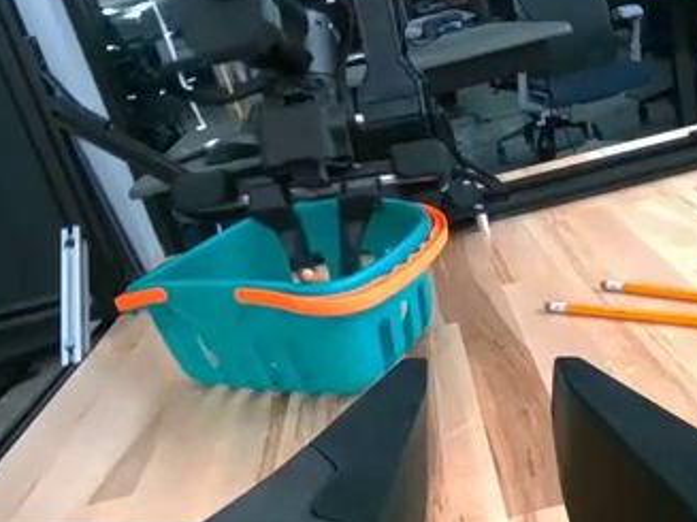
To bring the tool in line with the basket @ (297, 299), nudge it left.
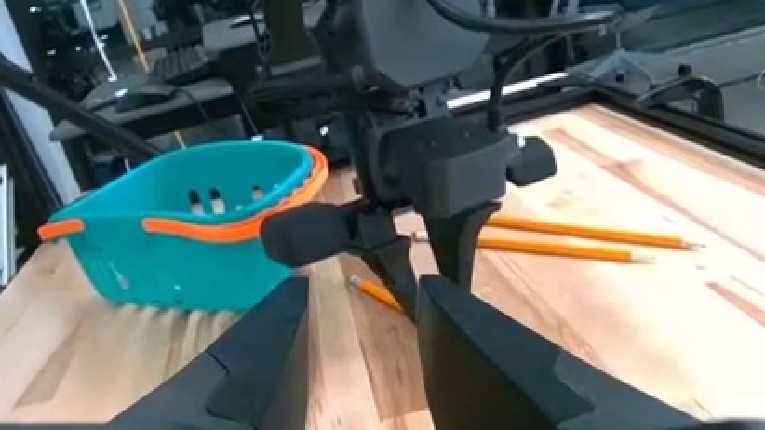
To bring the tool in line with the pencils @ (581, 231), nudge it right.
